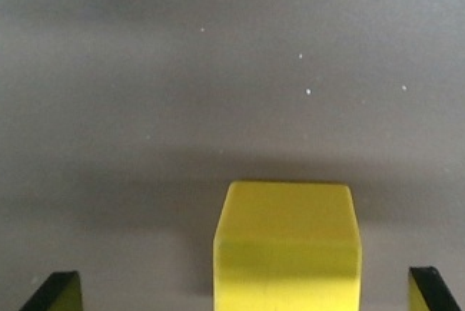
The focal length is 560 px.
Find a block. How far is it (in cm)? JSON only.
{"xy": [286, 248], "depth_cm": 18.8}
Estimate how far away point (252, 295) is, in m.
0.192
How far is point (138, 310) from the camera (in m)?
0.251
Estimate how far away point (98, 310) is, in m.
0.252
